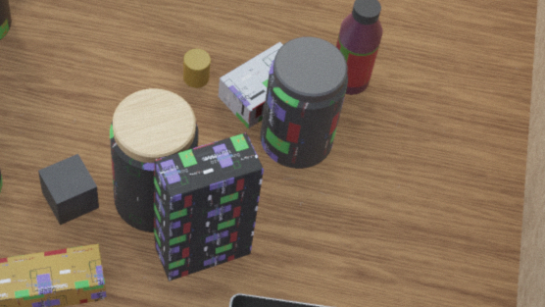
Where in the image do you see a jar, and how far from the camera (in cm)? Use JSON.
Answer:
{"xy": [303, 102], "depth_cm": 113.0}

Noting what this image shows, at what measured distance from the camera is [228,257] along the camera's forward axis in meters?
1.158

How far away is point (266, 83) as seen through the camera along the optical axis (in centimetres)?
124.9

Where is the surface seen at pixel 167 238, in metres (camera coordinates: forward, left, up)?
(1.082, 0.102, -0.083)

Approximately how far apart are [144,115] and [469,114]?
417 millimetres

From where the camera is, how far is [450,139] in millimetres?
1275

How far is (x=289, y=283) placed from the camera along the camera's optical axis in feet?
3.803

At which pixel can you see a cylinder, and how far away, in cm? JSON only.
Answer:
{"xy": [196, 68], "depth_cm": 125.3}

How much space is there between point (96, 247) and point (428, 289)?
349 millimetres

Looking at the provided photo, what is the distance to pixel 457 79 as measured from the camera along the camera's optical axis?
4.338 feet

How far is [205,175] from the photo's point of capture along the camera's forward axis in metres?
1.019

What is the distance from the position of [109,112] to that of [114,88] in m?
0.033

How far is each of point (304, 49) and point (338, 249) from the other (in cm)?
21.6

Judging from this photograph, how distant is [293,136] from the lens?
1.177 meters

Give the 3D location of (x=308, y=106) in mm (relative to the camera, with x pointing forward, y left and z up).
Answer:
(1131, -36, 48)

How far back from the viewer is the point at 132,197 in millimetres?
1118
